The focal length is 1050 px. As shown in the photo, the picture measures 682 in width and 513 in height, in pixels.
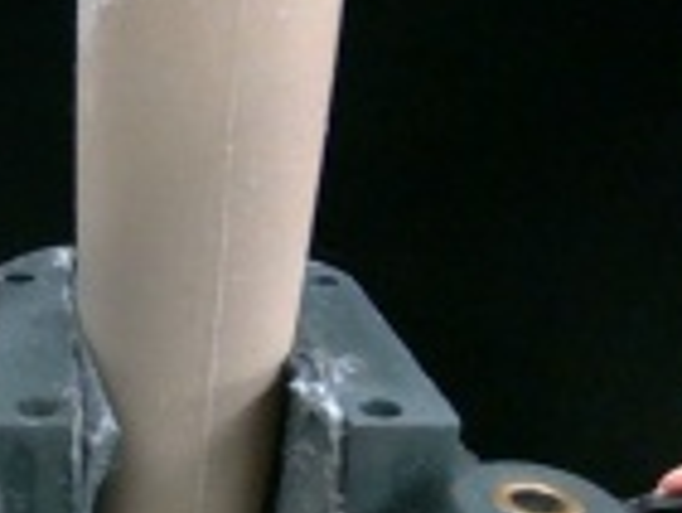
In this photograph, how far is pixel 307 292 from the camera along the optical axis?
10.6cm

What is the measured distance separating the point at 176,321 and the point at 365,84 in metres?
1.221

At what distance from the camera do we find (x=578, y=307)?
51.19 inches

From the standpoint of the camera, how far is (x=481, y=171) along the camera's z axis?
1.283 meters

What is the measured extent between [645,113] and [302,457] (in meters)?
1.174

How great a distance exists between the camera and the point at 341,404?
0.270ft

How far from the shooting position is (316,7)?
0.077 meters

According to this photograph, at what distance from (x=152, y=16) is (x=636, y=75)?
1177mm

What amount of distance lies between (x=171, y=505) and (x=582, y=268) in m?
1.226

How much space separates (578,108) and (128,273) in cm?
118.5

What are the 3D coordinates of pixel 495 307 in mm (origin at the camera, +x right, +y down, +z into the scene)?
(173, 61, 1333)

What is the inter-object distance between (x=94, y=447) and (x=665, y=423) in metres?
1.298

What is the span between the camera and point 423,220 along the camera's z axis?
1.325m

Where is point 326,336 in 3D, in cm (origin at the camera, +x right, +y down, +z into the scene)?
(-0.2, 0.7, 9.4)

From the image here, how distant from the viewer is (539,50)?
121.8cm

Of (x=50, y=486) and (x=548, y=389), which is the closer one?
(x=50, y=486)

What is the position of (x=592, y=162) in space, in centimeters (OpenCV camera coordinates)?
(26.0, -10.2, 124.0)

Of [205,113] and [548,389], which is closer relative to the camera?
[205,113]

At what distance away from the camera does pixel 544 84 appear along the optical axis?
48.31 inches

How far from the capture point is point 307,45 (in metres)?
0.078
